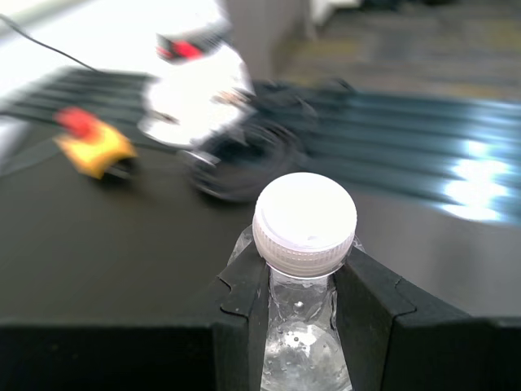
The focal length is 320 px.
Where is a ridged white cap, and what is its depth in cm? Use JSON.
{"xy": [304, 219], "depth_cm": 8.3}
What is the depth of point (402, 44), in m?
2.65
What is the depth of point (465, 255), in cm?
31.4
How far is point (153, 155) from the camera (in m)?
0.54
